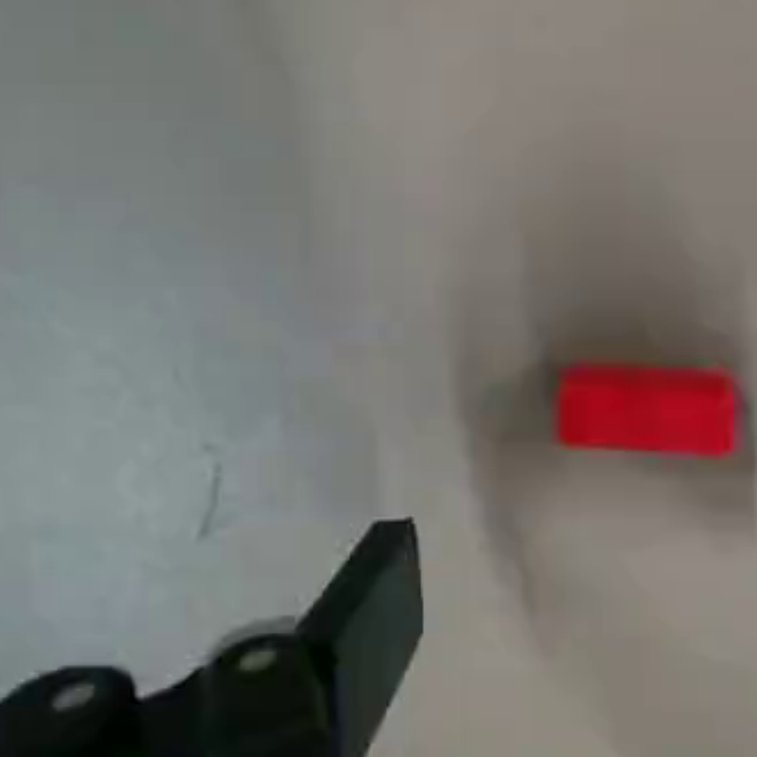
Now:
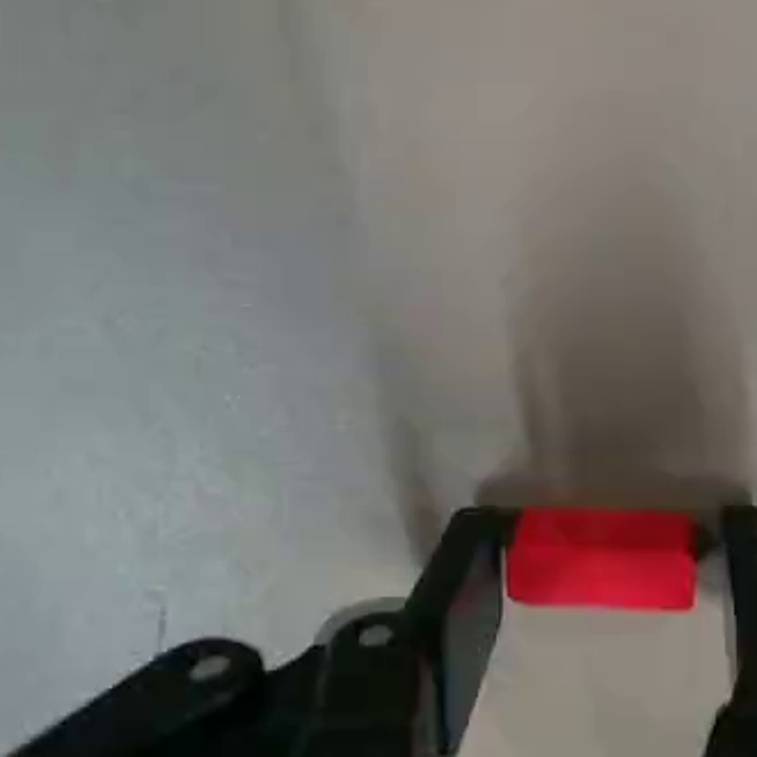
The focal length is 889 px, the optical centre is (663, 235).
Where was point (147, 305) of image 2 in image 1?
[219, 161]
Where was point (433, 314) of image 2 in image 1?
[491, 173]
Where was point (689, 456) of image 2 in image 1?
[728, 315]
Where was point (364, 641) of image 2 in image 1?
on the gripper
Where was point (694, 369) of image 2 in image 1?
[735, 230]
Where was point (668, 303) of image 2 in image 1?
[713, 165]
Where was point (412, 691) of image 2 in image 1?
on the gripper
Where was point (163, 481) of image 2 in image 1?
[224, 336]
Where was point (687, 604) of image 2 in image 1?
[728, 450]
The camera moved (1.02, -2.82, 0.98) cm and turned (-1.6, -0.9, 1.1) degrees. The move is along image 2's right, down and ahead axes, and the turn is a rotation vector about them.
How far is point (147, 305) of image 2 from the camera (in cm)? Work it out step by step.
Same point in image 1: (219, 161)
Lens distortion: small
Without the rotation = (219, 161) rotated by (1.6, 0.9, -1.1) degrees = (234, 145)
Parallax in y = 145 - 305 = -160 px
Pixels from centre = 145 - 235 = -90 px
Depth = (focal length × move down - pixels from centre × move ahead) / parallax = (889 × (-2.82) - (-90) × 0.98) / (-160) = (-2506.98 - (-88.2)) / (-160) = -2418.78 / (-160) = 15.1 cm
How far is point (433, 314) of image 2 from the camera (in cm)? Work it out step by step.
Same point in image 1: (491, 173)
Lens distortion: small
Without the rotation = (491, 173) rotated by (1.6, 0.9, -1.1) degrees = (504, 151)
Parallax in y = 151 - 314 = -163 px
Pixels from centre = 151 - 235 = -84 px
Depth = (focal length × move down - pixels from centre × move ahead) / parallax = (889 × (-2.82) - (-84) × 0.98) / (-163) = (-2506.98 - (-82.32)) / (-163) = -2424.66 / (-163) = 14.9 cm
